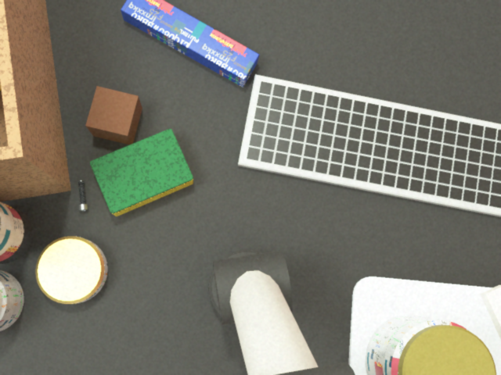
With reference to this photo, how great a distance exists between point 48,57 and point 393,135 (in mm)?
478

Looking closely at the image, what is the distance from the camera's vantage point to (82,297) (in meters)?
0.755

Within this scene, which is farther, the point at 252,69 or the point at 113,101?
the point at 252,69

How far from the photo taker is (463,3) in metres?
0.898

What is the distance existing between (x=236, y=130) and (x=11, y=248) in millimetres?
328

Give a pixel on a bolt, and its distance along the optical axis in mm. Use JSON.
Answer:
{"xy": [82, 197], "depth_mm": 801}

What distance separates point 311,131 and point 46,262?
386mm

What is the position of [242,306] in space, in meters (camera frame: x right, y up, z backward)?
(-0.008, -0.118, -0.596)

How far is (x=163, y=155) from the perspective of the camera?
0.788 m

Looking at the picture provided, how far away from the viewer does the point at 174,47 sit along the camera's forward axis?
2.771 ft

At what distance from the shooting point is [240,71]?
81.9cm

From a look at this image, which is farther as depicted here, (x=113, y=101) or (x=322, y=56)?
(x=322, y=56)

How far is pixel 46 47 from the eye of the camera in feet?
2.632

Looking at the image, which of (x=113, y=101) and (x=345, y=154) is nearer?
(x=113, y=101)

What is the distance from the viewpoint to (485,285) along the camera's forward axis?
83.3cm

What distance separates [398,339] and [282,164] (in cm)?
36.2

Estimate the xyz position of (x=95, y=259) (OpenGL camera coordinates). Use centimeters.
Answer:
(-19.6, -9.1, -76.4)

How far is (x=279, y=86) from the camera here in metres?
0.838

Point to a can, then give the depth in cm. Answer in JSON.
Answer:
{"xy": [71, 269], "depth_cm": 76.0}
